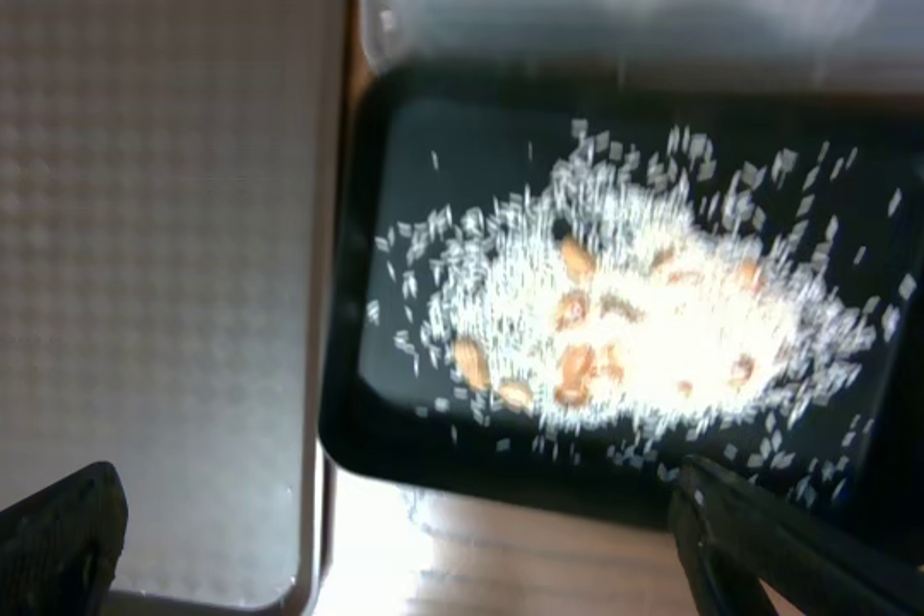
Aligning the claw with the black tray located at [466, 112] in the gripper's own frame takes 36 mm to the right and 45 mm up.
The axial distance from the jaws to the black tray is 206 mm.
